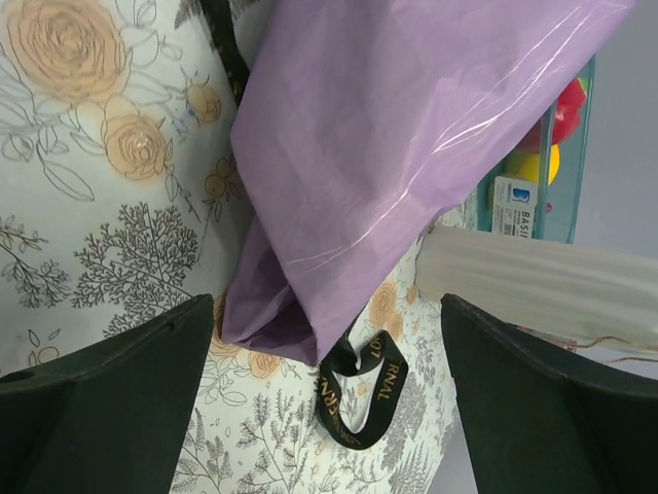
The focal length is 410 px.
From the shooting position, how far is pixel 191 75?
0.597 ft

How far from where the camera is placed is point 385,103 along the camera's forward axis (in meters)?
0.166

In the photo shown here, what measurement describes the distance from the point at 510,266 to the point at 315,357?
230 millimetres

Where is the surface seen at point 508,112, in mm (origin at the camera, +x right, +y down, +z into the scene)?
(86, -67, 193)

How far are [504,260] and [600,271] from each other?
0.239 feet

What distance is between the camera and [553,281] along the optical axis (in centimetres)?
33.1

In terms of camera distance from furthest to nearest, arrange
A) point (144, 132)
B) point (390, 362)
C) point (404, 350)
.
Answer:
point (404, 350), point (390, 362), point (144, 132)

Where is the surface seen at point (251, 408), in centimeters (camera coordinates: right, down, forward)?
(-4.9, 9.8, 25.3)

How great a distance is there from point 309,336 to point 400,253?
65 millimetres

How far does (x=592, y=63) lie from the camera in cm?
53.6

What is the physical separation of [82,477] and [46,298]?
104 mm

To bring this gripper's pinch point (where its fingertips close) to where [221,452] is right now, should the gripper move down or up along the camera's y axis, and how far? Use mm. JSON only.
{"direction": "down", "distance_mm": 101}

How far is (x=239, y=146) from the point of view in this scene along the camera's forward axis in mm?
171

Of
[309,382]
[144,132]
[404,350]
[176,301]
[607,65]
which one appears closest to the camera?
[144,132]

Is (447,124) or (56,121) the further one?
(447,124)

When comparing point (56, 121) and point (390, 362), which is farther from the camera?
point (390, 362)

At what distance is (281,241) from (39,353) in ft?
0.336

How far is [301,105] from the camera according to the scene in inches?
6.48

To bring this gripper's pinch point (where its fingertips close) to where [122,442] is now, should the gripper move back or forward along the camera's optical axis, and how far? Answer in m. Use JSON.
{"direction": "back", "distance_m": 0.064}

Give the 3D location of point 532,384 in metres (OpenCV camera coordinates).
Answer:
(0.041, 0.027, 0.082)

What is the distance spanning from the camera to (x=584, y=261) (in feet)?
1.078

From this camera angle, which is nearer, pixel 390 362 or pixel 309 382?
pixel 309 382

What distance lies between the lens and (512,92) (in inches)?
7.51

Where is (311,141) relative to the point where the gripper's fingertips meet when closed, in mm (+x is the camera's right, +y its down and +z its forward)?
(-6, -65, 18)

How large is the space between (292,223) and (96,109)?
87 millimetres

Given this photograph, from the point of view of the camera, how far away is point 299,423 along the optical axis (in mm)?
296

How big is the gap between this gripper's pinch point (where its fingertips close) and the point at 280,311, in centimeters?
6.4
